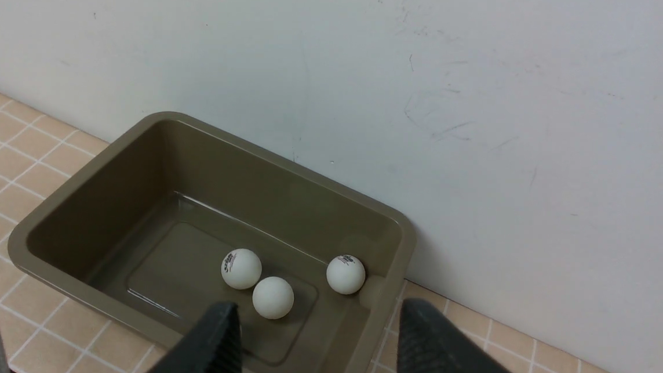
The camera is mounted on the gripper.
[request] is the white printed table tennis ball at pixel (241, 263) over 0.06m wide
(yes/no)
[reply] no
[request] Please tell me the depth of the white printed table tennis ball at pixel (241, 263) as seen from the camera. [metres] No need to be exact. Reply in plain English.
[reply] In this image, the depth of the white printed table tennis ball at pixel (241, 263) is roughly 0.51m.
